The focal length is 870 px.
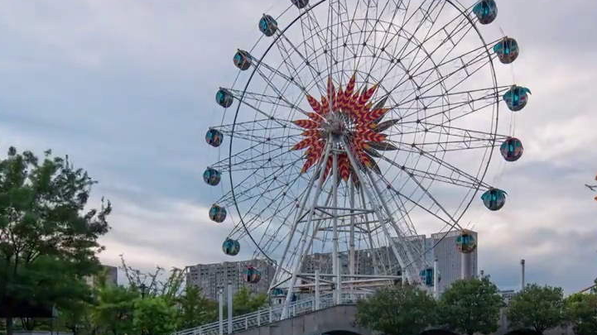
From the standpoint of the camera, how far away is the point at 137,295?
203 feet

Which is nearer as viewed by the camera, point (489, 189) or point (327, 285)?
point (489, 189)

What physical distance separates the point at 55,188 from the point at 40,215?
1755 mm

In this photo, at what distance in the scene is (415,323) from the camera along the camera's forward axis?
1866 inches

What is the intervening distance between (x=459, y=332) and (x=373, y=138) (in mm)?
16459

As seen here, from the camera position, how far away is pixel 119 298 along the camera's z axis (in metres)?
59.1

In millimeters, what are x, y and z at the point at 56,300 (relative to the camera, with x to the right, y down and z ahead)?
(-10178, 5617, 37769)

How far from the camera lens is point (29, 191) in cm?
3748

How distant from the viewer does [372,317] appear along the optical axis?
154 feet

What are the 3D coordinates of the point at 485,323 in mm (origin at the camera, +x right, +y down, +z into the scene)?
(10791, 9018, 49998)

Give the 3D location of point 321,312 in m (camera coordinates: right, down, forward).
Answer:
(1.28, 7.86, 47.64)

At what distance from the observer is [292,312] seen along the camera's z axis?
47.3 m

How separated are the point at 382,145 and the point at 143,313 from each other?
21393mm

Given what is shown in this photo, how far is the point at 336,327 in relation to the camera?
48152 millimetres

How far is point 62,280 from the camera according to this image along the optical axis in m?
37.3

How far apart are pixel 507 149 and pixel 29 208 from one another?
21.3m

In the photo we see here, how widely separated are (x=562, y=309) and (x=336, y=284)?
1470cm

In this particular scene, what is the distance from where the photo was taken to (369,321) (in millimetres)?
47183

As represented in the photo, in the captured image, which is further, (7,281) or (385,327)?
(385,327)

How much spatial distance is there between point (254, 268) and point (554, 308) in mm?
18360

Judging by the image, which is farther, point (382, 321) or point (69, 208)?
point (382, 321)
